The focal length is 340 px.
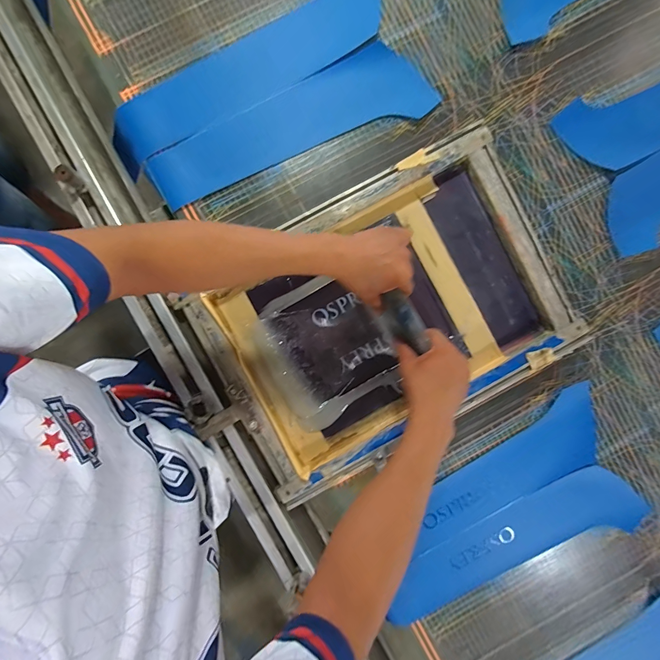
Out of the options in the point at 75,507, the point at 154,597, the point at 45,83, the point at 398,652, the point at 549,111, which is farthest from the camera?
the point at 398,652

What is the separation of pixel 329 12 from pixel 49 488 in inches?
26.61

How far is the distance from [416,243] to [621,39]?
18.44 inches

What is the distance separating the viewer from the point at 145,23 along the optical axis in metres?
0.515

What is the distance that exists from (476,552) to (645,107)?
0.769m

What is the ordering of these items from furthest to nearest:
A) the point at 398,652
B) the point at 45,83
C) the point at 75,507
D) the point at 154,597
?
the point at 398,652 > the point at 45,83 > the point at 154,597 > the point at 75,507

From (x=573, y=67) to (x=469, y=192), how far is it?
25.9 centimetres

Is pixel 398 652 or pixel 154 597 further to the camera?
pixel 398 652

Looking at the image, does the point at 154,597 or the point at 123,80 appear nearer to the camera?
the point at 154,597

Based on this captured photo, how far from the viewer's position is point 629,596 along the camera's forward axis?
1.902 ft

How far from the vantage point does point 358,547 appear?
33.4 centimetres

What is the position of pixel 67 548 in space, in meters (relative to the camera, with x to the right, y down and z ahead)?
(-0.146, 0.121, 0.191)

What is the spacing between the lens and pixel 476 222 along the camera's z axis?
0.552 metres

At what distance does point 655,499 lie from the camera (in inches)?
22.67

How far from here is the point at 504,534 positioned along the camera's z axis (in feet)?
1.850

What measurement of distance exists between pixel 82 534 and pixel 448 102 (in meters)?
0.679

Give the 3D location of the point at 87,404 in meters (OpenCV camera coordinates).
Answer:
(-0.203, 0.063, 0.289)

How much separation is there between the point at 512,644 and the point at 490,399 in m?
0.411

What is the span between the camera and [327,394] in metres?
0.548

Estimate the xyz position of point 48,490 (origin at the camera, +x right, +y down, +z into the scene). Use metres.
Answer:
(-0.165, 0.094, 0.202)

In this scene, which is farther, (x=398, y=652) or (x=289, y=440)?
(x=398, y=652)

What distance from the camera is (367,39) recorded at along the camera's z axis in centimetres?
52.6

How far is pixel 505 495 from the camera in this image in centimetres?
56.7
